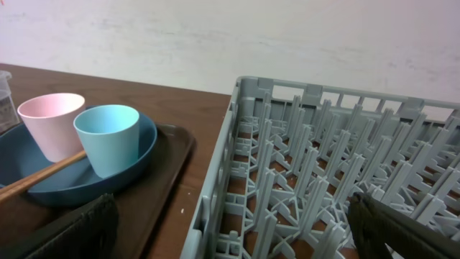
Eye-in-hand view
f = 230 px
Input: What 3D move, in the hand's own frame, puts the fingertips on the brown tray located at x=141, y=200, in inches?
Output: In the end effector's own frame, reaching the brown tray located at x=141, y=200 takes a move of 4.4 inches left, 5.4 inches down and 6.4 inches forward.
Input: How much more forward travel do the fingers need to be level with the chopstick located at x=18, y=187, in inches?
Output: That'd be 4.3 inches.
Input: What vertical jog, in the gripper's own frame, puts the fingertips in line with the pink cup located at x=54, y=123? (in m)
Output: The TCP, moving up or down in the gripper's own frame to center on the pink cup located at x=54, y=123, needs to go 0.044 metres down.
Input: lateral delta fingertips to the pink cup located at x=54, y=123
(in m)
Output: 0.219 metres left to line up with the pink cup located at x=54, y=123.
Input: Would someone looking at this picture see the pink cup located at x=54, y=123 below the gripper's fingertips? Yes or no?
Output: No.
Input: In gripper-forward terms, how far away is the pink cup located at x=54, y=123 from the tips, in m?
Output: 0.194 metres ahead.
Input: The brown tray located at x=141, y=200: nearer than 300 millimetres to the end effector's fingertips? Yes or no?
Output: Yes
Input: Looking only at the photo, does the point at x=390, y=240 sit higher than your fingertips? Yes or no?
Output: No.
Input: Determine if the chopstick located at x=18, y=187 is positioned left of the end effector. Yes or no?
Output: Yes
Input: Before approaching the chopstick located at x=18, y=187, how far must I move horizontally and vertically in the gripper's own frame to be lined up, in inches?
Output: To center the chopstick located at x=18, y=187 on the tool axis, the gripper moves 8.1 inches left and 3.0 inches down.
